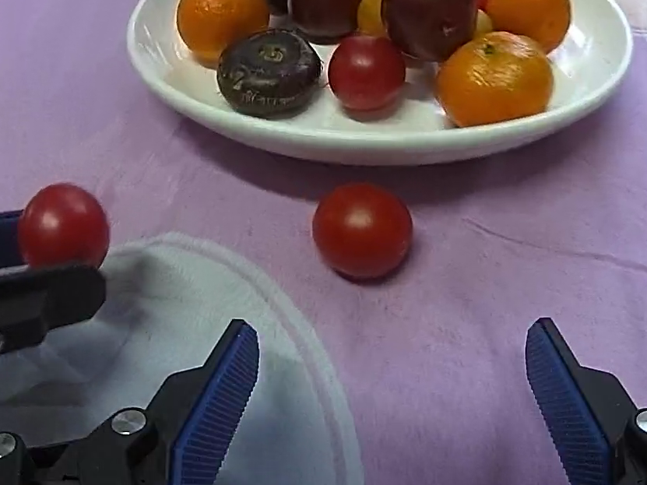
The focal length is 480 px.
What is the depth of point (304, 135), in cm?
14.2
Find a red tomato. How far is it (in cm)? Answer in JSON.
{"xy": [362, 226], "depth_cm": 14.2}
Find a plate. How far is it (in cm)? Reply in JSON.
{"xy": [302, 138], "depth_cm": 14.2}
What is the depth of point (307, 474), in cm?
11.3
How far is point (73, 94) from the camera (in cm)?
21.7
